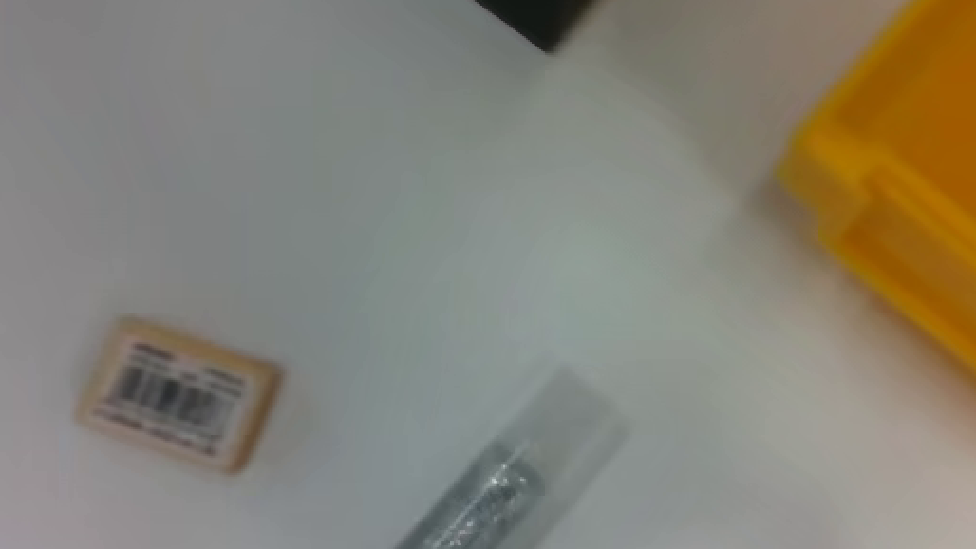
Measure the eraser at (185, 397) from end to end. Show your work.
Physical size ≈ 3.4 cm
Opposite edges: (97, 368), (263, 423)
Apparent size = sqrt((263 - 97)^2 + (423 - 368)^2) = 175 px
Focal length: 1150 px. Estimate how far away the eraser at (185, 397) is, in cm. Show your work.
Distance = focal length * physical size / apparent size = 1150 * 3.4 / 175 = 22.3 cm
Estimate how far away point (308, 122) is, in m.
0.25
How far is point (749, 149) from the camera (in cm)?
25.3
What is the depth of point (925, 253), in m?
0.21
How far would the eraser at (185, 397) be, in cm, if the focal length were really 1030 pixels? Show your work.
Distance = focal length * physical size / apparent size = 1030 * 3.4 / 175 = 20.0 cm
